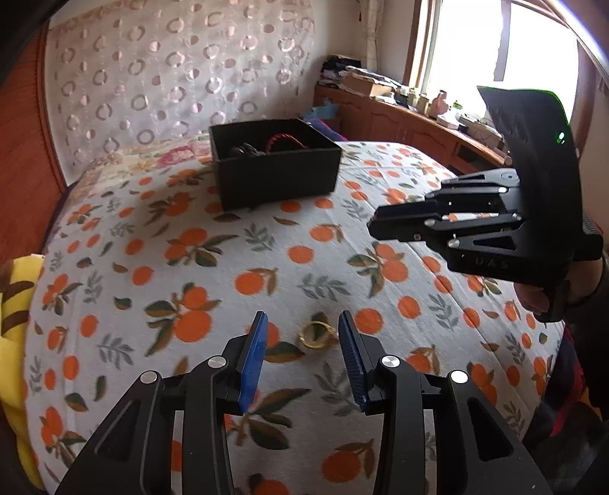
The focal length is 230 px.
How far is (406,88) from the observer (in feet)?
4.539

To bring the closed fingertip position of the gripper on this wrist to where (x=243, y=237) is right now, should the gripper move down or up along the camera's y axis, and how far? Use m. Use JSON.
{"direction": "up", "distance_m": 0.054}

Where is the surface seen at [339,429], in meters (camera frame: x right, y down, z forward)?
(0.020, 0.096, 0.106)

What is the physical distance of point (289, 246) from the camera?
0.649 feet

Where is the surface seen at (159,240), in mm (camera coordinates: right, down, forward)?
(-135, -18, 189)

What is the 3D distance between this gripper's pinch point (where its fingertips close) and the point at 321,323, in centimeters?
2.5

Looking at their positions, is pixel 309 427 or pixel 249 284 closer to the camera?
pixel 309 427

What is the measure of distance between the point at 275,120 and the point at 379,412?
1.085ft

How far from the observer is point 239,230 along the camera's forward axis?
20.6 cm

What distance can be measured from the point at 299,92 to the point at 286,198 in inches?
85.15

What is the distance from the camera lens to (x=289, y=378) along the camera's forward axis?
126 mm

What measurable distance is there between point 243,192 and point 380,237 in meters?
0.133

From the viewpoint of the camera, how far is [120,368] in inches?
4.24

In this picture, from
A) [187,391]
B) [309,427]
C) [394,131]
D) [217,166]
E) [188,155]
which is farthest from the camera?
[394,131]

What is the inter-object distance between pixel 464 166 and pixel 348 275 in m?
1.318

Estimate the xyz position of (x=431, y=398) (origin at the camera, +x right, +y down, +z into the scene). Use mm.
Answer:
(44, 48, 62)

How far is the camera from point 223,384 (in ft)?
0.229

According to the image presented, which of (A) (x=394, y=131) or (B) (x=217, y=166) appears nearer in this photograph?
(B) (x=217, y=166)

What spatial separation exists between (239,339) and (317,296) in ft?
0.272

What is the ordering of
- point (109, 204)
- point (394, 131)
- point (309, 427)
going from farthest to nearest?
point (394, 131)
point (109, 204)
point (309, 427)

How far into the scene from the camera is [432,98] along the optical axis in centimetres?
122.7

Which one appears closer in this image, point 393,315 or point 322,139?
point 393,315

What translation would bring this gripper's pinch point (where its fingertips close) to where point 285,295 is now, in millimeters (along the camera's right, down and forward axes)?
(-13, -9, 35)

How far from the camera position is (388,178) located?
0.311 metres

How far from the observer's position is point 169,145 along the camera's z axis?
1.019m

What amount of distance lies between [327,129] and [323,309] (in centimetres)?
136.2

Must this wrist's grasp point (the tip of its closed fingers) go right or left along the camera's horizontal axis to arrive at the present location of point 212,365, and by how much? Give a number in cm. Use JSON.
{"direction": "left", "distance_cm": 3.2}
